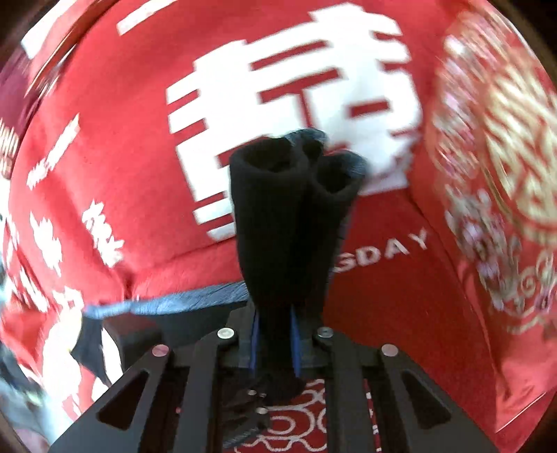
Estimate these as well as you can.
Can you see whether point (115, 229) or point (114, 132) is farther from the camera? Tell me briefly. Point (115, 229) is more distant.
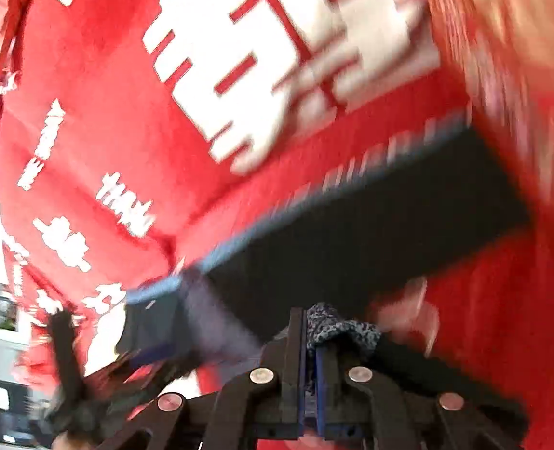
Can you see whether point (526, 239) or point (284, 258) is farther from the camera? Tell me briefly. Point (284, 258) is more distant.
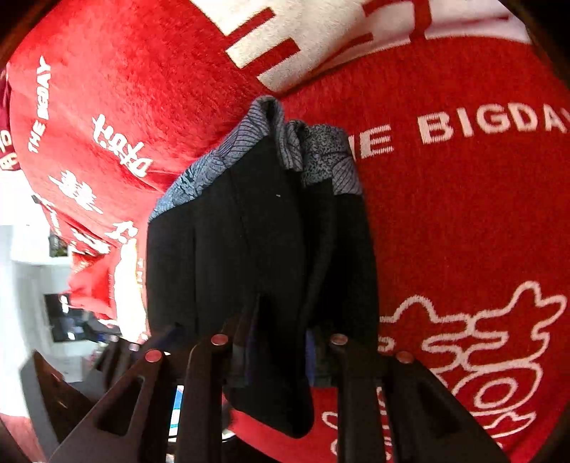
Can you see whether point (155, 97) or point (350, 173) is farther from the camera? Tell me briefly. Point (155, 97) is more distant.
